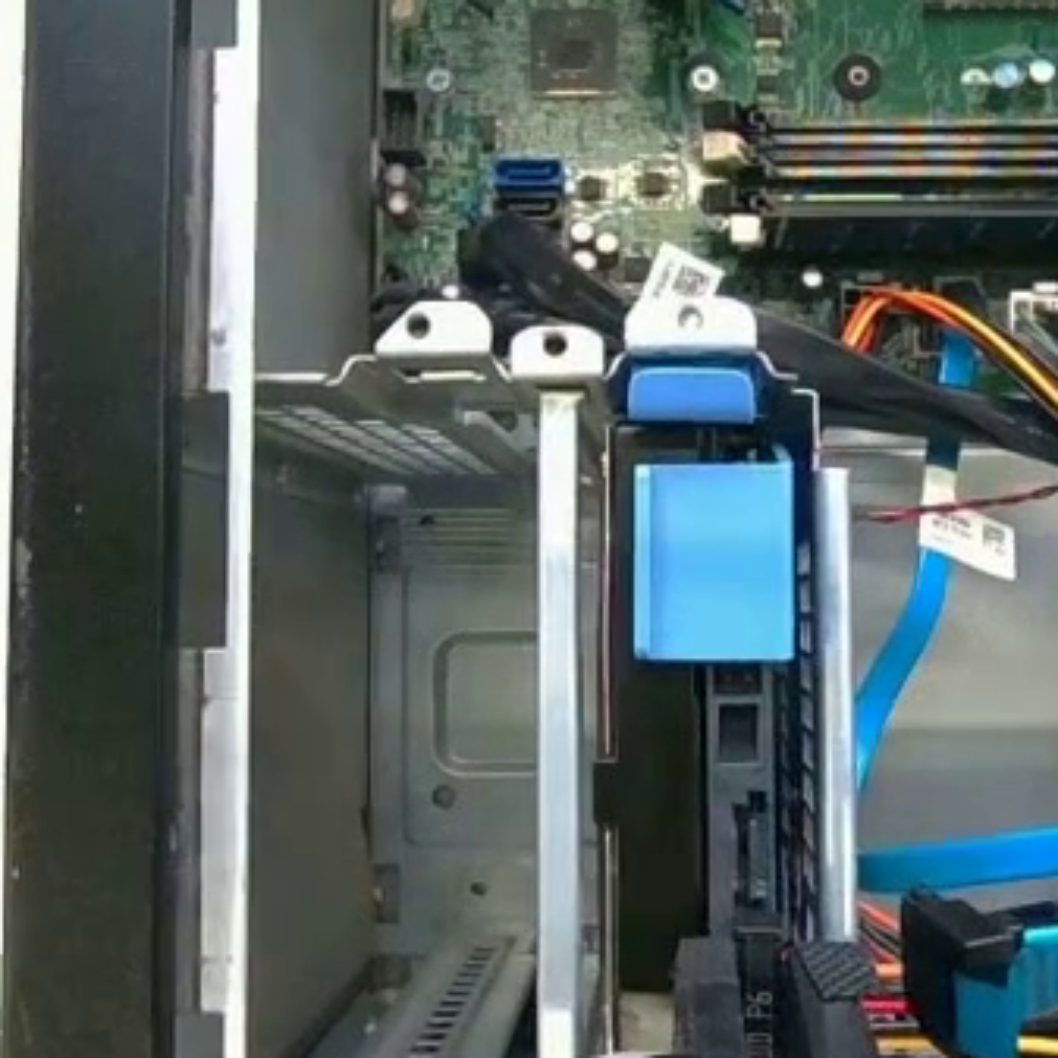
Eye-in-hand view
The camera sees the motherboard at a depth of 0.314 meters.
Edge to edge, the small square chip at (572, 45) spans 0.021 meters.
